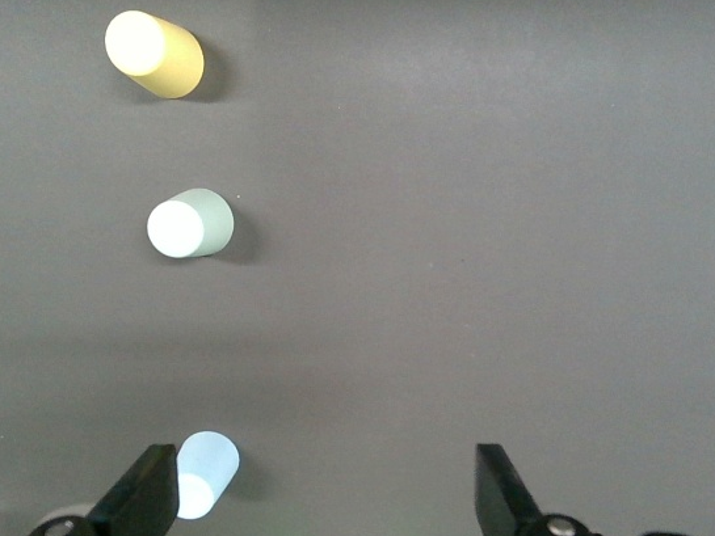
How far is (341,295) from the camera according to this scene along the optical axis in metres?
0.593

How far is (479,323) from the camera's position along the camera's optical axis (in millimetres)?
599

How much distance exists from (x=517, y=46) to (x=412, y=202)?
19.6 cm

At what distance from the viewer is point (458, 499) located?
64.1cm

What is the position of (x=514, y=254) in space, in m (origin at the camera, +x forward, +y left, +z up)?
(0.584, -0.180, 0.015)

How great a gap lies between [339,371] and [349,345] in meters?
0.036

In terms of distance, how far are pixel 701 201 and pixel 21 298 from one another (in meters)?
0.794

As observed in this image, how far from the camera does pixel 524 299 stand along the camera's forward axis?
0.594 m

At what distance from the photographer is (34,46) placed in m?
0.543

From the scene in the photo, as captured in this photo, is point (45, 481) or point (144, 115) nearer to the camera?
point (144, 115)

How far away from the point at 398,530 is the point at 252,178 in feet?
1.577

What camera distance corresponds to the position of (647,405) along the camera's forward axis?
618mm

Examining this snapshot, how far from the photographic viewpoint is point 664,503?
0.643 m

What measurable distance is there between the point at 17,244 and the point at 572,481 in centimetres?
73.5

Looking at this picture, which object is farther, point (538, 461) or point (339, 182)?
point (538, 461)

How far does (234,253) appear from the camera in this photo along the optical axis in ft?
1.918

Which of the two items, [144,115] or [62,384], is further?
[62,384]

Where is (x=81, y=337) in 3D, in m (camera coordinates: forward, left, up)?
(0.602, 0.333, -0.084)

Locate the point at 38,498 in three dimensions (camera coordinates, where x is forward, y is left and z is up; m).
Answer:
(0.641, 0.417, -0.302)

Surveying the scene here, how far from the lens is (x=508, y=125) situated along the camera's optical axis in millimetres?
558

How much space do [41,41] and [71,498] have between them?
1.820 feet
